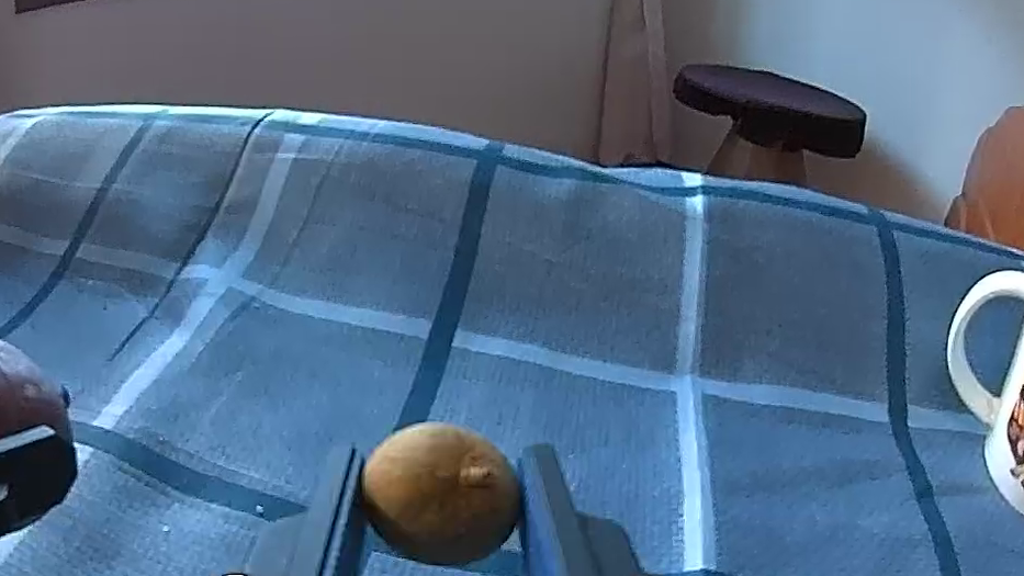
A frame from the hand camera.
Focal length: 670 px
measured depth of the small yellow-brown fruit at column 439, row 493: 4.1 inches
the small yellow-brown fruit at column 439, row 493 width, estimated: 1.0 inches
